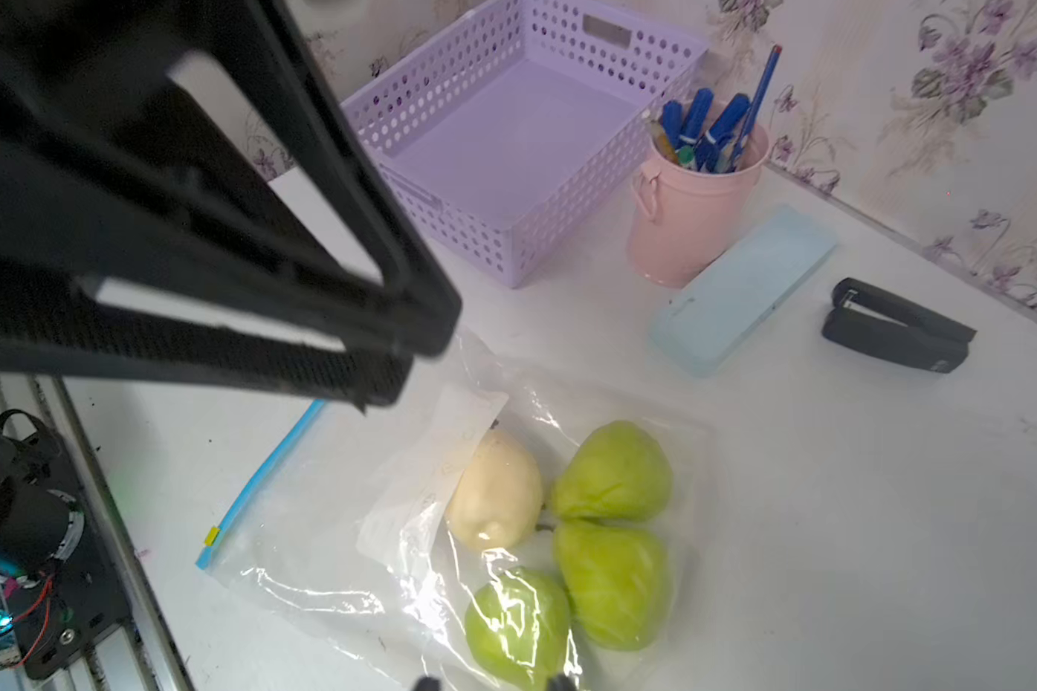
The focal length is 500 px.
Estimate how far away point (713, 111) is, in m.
0.430
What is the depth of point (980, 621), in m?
0.333
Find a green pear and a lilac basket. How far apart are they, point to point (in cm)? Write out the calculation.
Green pear: pixel (615, 484), depth ~ 33.7 cm
Lilac basket: pixel (501, 125), depth ~ 60.9 cm
Gap in the image plane ~ 38.0 cm
Depth gap = 60.9 - 33.7 = 27.2 cm
Distance = sqrt(gap in the image plane**2 + depth gap**2) = sqrt(38.0**2 + 27.2**2) = 46.7 cm
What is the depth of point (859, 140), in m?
0.520
